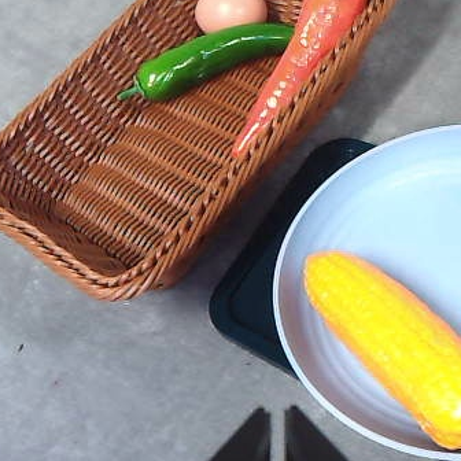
The longest side of the green pepper is approximately 5.5 inches.
The distance between the lens and the corn is 11.6 inches.
Seen from the camera, the carrot lies at a depth of 16.1 inches.
